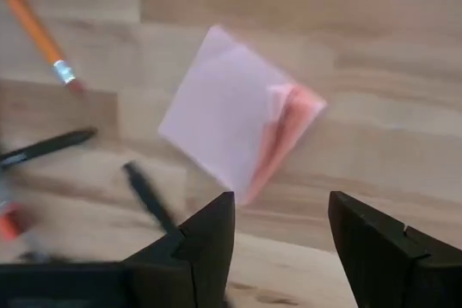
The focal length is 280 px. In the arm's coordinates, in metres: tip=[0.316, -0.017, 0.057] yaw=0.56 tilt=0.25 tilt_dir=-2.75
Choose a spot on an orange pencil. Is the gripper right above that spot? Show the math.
Orange pencil: at (32, 24)
Going straight down, the gripper lands at: (305, 150)
Error right in the picture ≈ -0.180 m
Error up in the picture ≈ 0.075 m
Picture right, in the arm's axes = (cos(yaw), sin(yaw)) = (cos(0.56), sin(0.56)) = (0.847, 0.531)
Picture up, in the arm's axes = (-sin(yaw), cos(yaw)) = (-0.531, 0.847)
Move = error right · picture right + error up · picture up = -0.180 · (0.847, 0.531) + 0.075 · (-0.531, 0.847) = (-0.192, -0.032) m
Target = tip + move = (0.316, -0.017) + (-0.192, -0.032) = (0.124, -0.049) m
Distance to move = √((-0.192)² + (-0.032)²) = 0.195 m
Lined up (within 0.02 m)? 0.195 ≥ 0.02, so no
